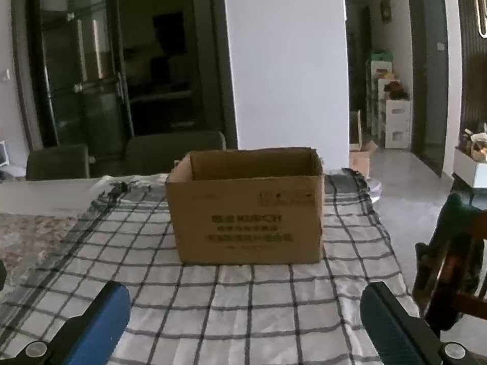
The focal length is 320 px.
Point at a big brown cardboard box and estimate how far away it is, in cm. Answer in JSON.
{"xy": [239, 207], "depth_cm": 45.0}
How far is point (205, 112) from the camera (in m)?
1.80
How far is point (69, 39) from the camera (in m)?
1.65
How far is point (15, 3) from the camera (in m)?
1.47
